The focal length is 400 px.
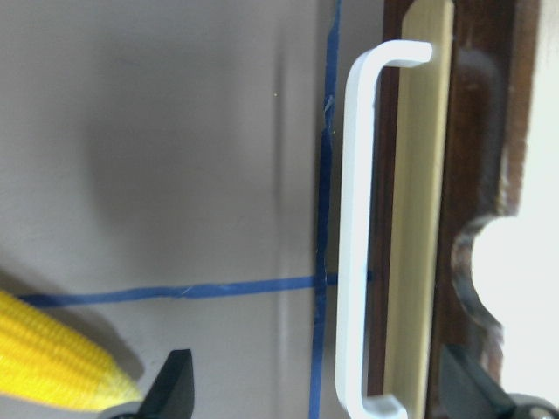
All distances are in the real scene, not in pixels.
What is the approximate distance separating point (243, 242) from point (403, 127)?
153mm

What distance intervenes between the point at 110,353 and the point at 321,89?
248 mm

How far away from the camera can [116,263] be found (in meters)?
0.276

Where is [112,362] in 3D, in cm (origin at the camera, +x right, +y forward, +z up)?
(-10.9, 26.0, -9.8)

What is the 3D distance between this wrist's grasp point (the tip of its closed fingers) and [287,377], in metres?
0.194

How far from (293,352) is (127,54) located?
10.03 inches

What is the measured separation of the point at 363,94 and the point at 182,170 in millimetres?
159

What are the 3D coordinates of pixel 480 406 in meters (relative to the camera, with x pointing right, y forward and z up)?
(0.057, 0.115, -0.056)

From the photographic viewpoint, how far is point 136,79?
0.871ft

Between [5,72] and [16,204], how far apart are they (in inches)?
3.11

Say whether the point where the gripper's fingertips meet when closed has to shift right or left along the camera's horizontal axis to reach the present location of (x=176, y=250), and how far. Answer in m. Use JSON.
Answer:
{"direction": "left", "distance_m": 0.087}

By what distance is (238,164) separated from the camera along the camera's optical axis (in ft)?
0.977

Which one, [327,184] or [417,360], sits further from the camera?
[327,184]

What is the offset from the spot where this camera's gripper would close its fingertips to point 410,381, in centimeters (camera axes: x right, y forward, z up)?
(5.0, 3.5, -2.5)

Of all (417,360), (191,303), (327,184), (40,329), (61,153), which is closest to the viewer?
(417,360)

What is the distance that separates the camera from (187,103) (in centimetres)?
27.9

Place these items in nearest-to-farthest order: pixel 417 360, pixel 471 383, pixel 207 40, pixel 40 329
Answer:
pixel 471 383 < pixel 417 360 < pixel 40 329 < pixel 207 40

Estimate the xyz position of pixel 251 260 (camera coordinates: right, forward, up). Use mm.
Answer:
(-24, 311, -38)

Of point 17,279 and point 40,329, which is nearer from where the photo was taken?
point 40,329

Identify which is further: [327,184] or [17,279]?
[327,184]

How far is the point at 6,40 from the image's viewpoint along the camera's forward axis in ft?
0.778

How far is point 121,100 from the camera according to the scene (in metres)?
0.264

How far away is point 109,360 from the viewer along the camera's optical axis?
0.852ft

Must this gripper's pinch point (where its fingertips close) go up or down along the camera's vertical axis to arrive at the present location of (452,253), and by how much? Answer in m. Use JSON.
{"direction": "up", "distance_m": 0.039}

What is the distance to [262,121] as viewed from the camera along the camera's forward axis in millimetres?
300

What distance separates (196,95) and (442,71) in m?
0.169

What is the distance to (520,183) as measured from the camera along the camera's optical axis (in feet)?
0.584
